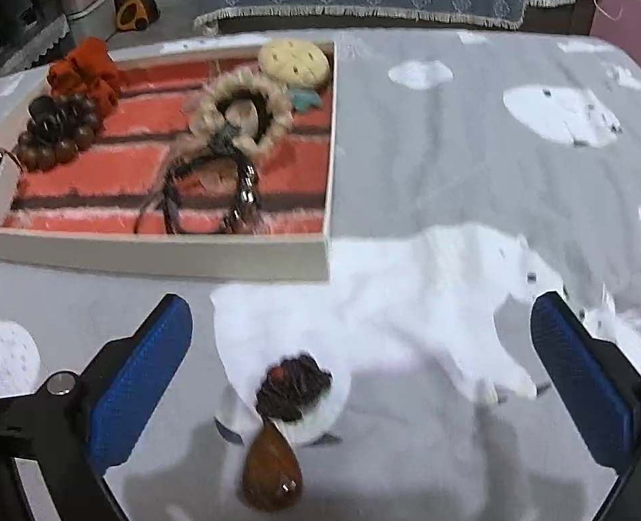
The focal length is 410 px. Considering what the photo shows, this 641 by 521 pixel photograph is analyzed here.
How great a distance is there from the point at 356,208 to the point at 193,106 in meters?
0.19

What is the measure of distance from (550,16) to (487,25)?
328 millimetres

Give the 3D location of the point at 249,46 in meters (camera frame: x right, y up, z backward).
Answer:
(-0.070, 0.197, -0.348)

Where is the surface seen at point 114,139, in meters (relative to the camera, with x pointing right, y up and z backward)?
(-0.181, 0.097, -0.318)

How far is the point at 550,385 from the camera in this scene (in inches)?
6.49

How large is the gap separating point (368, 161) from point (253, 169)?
0.259 ft

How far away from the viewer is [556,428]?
0.15 m

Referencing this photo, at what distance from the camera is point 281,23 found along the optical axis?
137.2cm

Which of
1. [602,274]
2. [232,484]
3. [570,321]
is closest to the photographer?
[570,321]

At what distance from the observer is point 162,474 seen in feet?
0.52

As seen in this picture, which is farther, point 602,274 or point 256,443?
point 602,274

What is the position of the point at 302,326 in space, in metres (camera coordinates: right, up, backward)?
(-0.009, -0.033, -0.202)

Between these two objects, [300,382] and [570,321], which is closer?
[570,321]

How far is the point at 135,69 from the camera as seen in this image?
366 mm

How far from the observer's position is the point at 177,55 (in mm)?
356

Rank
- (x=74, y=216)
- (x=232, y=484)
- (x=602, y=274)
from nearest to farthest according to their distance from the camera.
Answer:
(x=232, y=484) < (x=602, y=274) < (x=74, y=216)

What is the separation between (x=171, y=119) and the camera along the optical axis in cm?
33.0

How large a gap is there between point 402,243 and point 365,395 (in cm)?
9.1

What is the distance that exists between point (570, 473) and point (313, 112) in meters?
0.30

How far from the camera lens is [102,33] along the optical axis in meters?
2.42

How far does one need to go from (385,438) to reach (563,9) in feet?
6.27

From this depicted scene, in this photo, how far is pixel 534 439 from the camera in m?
0.15
